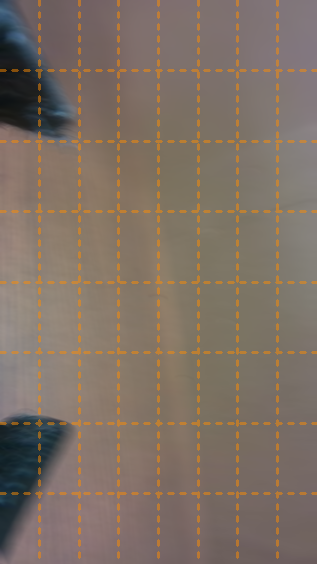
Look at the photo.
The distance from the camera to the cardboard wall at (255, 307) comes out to 557 millimeters.
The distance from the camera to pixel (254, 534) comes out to 528 millimeters.
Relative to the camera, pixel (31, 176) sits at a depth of 340 millimeters.
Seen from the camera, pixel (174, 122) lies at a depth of 668 millimeters.
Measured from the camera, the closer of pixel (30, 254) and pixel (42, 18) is pixel (30, 254).
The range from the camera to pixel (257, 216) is 568 millimeters.
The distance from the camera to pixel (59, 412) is 307 millimeters.
